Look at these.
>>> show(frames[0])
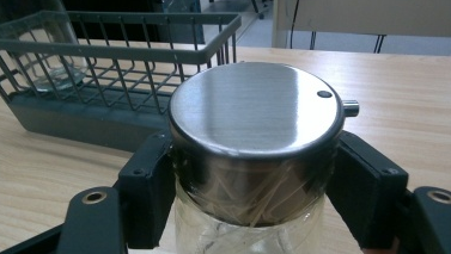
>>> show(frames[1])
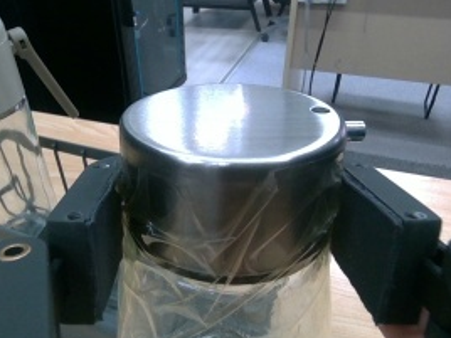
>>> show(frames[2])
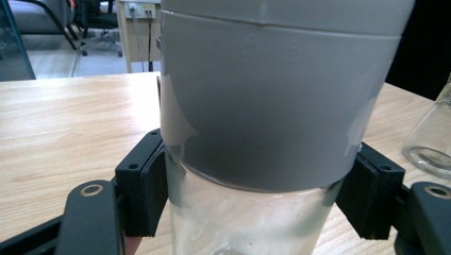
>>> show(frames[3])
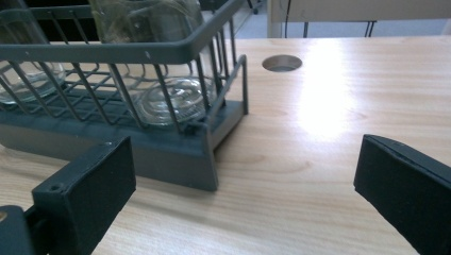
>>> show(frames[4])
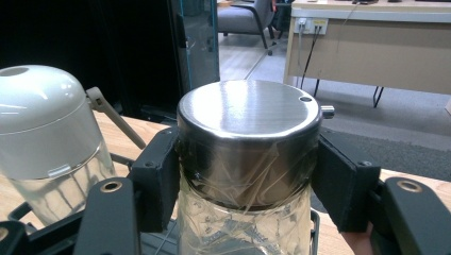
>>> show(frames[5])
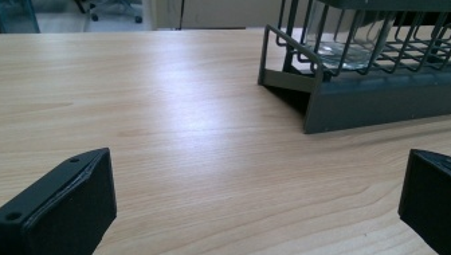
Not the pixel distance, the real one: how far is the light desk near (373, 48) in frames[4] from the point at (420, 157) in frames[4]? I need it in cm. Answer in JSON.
{"result_cm": 67.0}
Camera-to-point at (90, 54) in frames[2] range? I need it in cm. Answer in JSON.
{"result_cm": 252.4}
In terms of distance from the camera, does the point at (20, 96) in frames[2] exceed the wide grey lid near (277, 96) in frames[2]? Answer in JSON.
{"result": true}
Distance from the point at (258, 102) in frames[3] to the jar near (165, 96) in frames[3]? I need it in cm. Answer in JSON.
{"result_cm": 13.0}
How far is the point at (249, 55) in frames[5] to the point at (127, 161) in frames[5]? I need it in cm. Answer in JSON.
{"result_cm": 22.7}
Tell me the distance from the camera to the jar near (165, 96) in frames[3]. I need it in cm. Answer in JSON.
{"result_cm": 12.3}
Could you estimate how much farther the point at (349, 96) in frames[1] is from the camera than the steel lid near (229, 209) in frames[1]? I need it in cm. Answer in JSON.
{"result_cm": 200.9}
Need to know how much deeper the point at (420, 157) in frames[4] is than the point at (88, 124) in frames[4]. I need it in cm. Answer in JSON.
{"result_cm": 113.4}
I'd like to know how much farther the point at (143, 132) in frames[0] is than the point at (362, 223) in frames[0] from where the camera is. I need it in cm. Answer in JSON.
{"result_cm": 15.1}
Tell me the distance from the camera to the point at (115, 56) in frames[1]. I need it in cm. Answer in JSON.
{"result_cm": 134.0}
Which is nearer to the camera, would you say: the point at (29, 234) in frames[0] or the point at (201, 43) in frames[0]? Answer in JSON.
{"result": "point at (29, 234) in frames[0]"}
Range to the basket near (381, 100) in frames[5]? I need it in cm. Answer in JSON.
{"result_cm": 23.6}
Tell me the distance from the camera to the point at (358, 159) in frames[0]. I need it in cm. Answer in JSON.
{"result_cm": 7.4}
